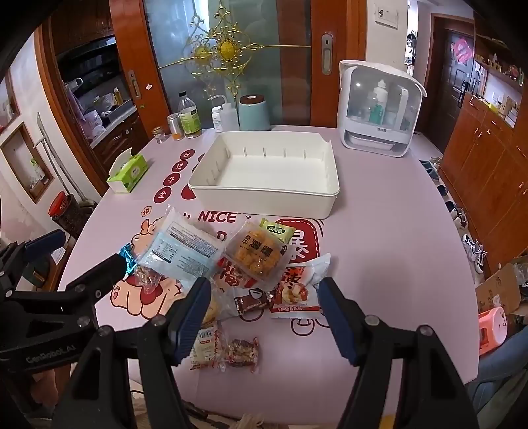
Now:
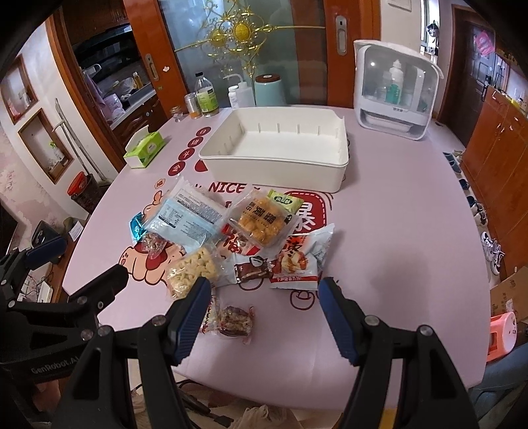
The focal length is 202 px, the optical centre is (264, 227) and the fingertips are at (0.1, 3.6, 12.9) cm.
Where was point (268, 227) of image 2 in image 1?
[265, 260]
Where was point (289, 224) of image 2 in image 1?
[285, 255]
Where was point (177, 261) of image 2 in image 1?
[174, 295]
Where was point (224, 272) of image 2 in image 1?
[225, 307]
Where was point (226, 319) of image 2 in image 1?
[233, 352]
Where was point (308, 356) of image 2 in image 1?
[313, 376]
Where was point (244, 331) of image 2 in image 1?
[251, 362]
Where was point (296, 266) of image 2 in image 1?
[297, 297]
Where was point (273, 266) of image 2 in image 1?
[272, 296]
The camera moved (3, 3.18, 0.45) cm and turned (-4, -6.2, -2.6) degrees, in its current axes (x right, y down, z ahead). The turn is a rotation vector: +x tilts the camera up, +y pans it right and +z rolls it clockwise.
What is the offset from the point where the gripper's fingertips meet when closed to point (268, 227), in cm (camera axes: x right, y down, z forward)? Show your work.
In image 1: (265, 260)
Lens distortion: small
Without the rotation = (265, 260) rotated by (4, 6.2, 2.6) degrees = (286, 246)
Disparity in y = 246 − 227 = 19 px
Pixels from centre = 246 − 227 = 19 px
Depth = (focal length × move down − pixels from centre × move ahead) / disparity = (202 × 3.18 − 19 × 0.45) / 19 = (642.36 − 8.55) / 19 = 633.81 / 19 = 33.4 cm
Right of the camera = (x − centre x) × depth / focal length = (268 − 264) × 33.4 / 202 = 0.7 cm
Down from the camera = (y − centre y) × depth / focal length = (227 − 227) × 33.4 / 202 = 0.0 cm
Offset = (right, down, depth) − fingertips = (0.7, 0.0, 33.4) − (0.1, 3.6, 12.9) = (0.6, -3.6, 20.5) cm
Is that point where the fingertips would close? no
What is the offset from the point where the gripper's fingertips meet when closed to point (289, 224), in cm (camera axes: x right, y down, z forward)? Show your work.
In image 1: (285, 255)
Lens distortion: small
Without the rotation = (285, 255) rotated by (4, 6.2, 2.6) degrees = (306, 243)
Disparity in y = 243 − 224 = 19 px
Pixels from centre = 243 − 227 = 16 px
Depth = (focal length × move down − pixels from centre × move ahead) / disparity = (202 × 3.18 − 16 × 0.45) / 19 = (642.36 − 7.2) / 19 = 635.16 / 19 = 33.4 cm
Right of the camera = (x − centre x) × depth / focal length = (289 − 264) × 33.4 / 202 = 4.1 cm
Down from the camera = (y − centre y) × depth / focal length = (224 − 227) × 33.4 / 202 = -0.5 cm
Offset = (right, down, depth) − fingertips = (4.1, -0.5, 33.4) − (0.1, 3.6, 12.9) = (4.0, -4.1, 20.5) cm
Is that point where the fingertips would close? no
